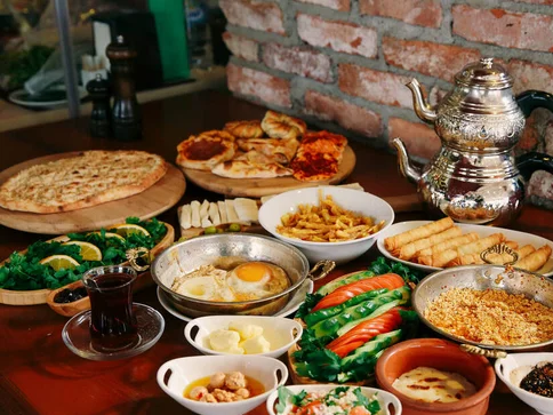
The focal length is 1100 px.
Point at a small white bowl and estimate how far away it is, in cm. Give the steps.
Position in the image: (344, 202)
Opposite edges: (259, 216), (392, 223)
Size in the image = √((392 − 259)² + (223 − 216)²) = 133 px
Physical size ≈ 20.9 cm
Distance from the camera = focal length × physical size / size in the image = 1100 × 20.9 / 133 = 172.9 cm
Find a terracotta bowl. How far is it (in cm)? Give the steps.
Position in the image: (445, 362)
Opposite edges: (383, 354), (485, 412)
Size in the image = √((485 − 383)² + (412 − 354)²) = 117 px
Physical size ≈ 14.4 cm
Distance from the camera = focal length × physical size / size in the image = 1100 × 14.4 / 117 = 135.4 cm
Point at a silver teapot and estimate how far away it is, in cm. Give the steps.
Position in the image: (481, 148)
Opposite edges: (463, 221), (502, 68)
Size in the image = √((502 − 463)² + (221 − 68)²) = 158 px
Physical size ≈ 24.2 cm
Distance from the camera = focal length × physical size / size in the image = 1100 × 24.2 / 158 = 168.5 cm
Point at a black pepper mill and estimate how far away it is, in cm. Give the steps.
Position in the image: (123, 92)
Opposite edges: (119, 36), (128, 140)
Size in the image = √((128 − 119)² + (140 − 36)²) = 104 px
Physical size ≈ 19.7 cm
Distance from the camera = focal length × physical size / size in the image = 1100 × 19.7 / 104 = 208.4 cm
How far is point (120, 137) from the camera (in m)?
2.121
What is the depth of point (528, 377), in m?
1.375
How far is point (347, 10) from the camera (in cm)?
205.9
